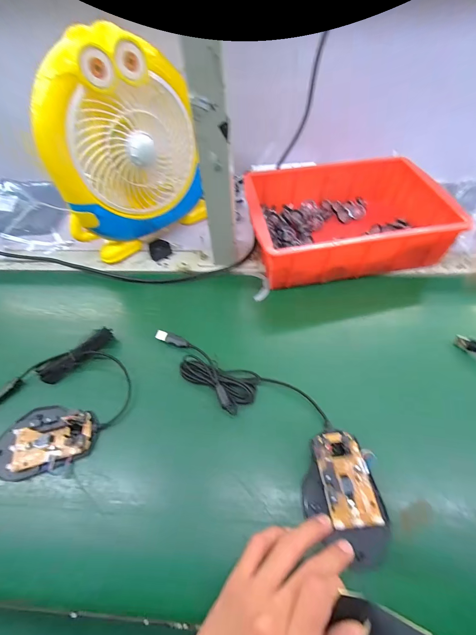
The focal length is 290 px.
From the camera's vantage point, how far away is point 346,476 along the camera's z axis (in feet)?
0.919

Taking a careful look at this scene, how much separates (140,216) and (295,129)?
0.295 metres

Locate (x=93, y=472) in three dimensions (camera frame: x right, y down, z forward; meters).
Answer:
(-0.150, 0.161, 0.296)

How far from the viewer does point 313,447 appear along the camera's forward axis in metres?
0.294

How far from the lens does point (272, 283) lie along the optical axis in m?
0.433

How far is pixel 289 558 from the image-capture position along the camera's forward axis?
223 millimetres

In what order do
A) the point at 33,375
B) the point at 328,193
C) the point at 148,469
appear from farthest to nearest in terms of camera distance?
the point at 328,193
the point at 33,375
the point at 148,469

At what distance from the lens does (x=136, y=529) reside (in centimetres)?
30.7

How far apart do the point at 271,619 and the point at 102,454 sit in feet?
0.698

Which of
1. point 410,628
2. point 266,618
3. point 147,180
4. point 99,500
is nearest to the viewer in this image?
point 266,618

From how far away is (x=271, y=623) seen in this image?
18.4cm

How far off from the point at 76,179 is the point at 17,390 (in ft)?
0.941

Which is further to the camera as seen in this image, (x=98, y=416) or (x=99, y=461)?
(x=98, y=416)

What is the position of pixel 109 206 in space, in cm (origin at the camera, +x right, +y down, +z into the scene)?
(-19.4, -16.7, 43.1)

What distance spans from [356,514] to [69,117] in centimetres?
53.4

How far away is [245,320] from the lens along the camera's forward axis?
507 millimetres

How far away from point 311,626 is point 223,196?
1.334 ft

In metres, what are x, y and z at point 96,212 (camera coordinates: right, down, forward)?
(-0.212, -0.156, 0.428)

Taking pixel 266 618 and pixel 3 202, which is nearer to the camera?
pixel 266 618

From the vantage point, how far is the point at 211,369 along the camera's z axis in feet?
1.142

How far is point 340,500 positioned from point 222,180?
0.372 meters

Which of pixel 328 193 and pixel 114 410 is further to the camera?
pixel 328 193

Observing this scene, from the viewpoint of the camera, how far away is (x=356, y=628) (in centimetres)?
19.4
